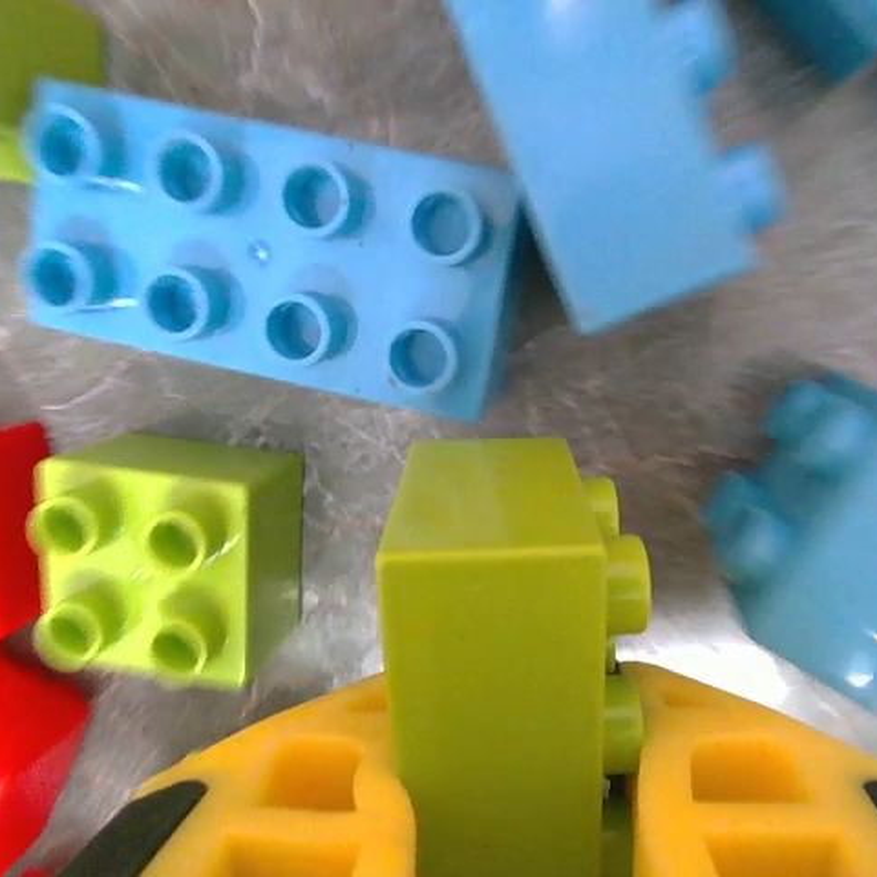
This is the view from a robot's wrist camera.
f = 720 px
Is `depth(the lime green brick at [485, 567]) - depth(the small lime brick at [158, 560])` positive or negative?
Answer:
negative
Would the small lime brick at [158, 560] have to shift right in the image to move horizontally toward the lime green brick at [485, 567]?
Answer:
yes
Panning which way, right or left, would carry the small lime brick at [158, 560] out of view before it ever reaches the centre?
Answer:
right
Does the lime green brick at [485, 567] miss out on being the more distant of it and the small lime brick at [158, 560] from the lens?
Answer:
yes
